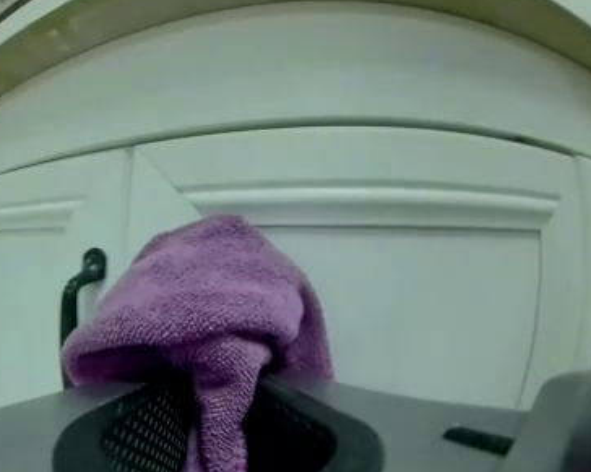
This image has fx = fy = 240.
The distance between the lens and the handle at <69, 300> is nine centimetres.
The cloth at <197, 326> is at a depth of seven centimetres.
In the real scene, the cloth at <197, 326> and the handle at <69, 300> are separated by eight centimetres, point to point.
The image puts the spot at pixel <205, 347> at a depth of seven centimetres.
The distance between the lens and the spot at pixel <325, 172> is twelve centimetres.
